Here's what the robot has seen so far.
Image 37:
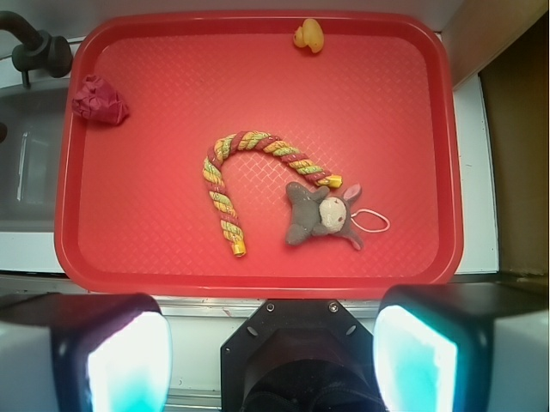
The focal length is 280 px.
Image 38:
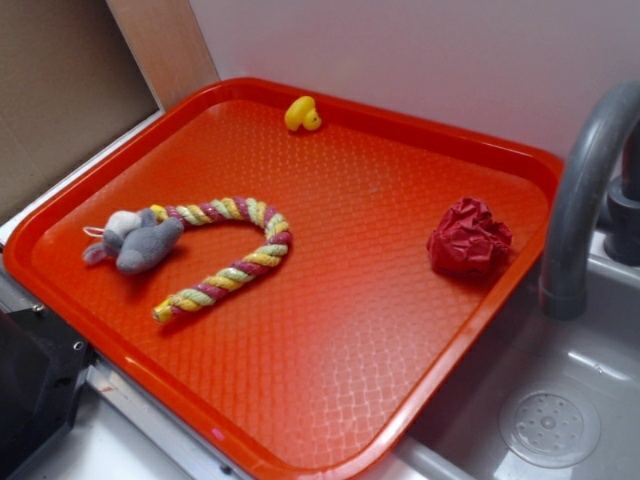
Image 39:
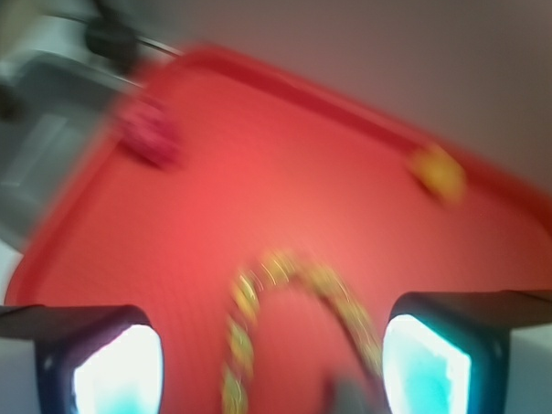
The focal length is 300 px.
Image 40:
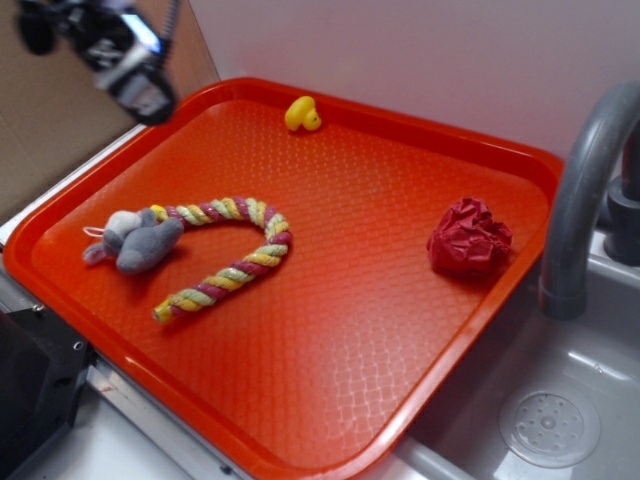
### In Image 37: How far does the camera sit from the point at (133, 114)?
31.0 centimeters

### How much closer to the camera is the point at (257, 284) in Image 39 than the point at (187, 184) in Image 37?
7.2 centimeters

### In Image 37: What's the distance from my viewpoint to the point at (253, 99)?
30.8 centimeters

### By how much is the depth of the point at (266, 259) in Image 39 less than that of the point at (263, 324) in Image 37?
3.9 centimeters

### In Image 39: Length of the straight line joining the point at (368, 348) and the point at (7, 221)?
31.8 centimeters

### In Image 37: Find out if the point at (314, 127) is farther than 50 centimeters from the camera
No

